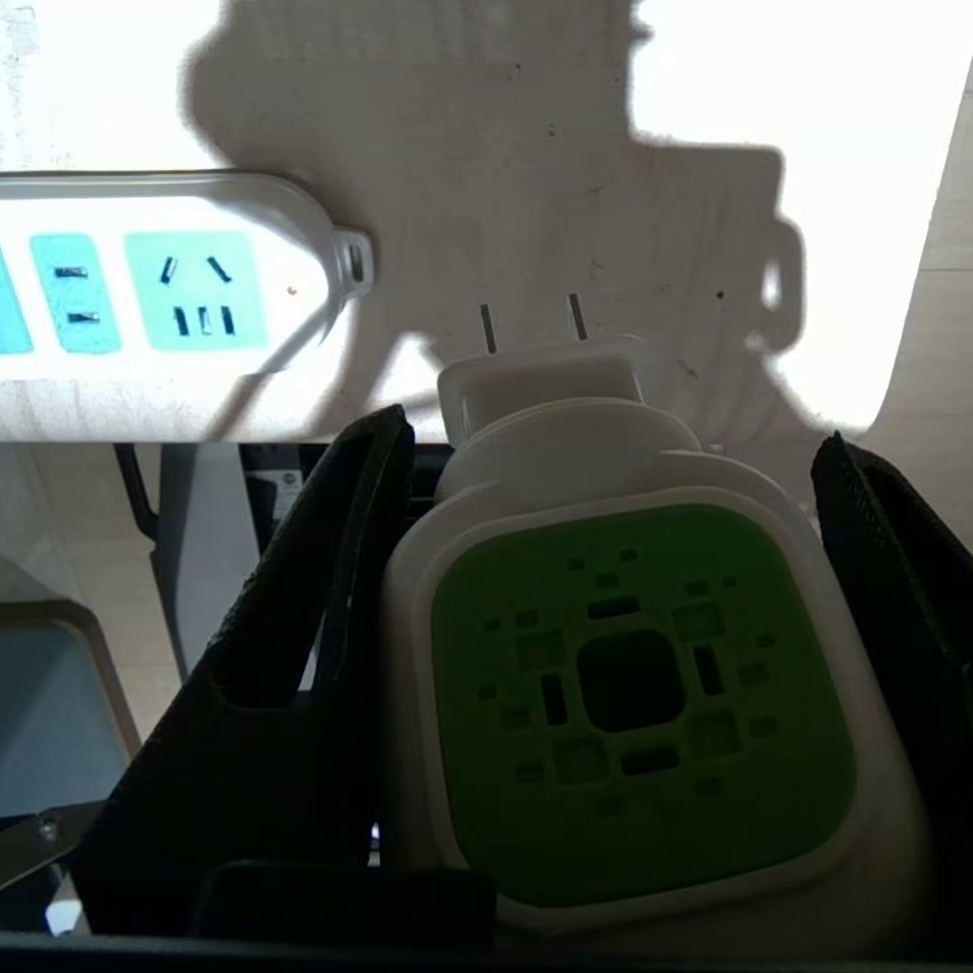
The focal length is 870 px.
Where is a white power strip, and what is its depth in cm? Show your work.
Position in the image: (16, 283)
Opposite edges: (26, 179), (28, 381)
Apparent size = √((28 - 26)² + (381 - 179)²) = 202 px
Physical size ≈ 6.1 cm
Distance = focal length · physical size / apparent size = 870 · 6.1 / 202 = 26.3 cm
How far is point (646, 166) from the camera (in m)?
0.256
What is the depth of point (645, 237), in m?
0.266
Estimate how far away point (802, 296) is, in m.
0.276
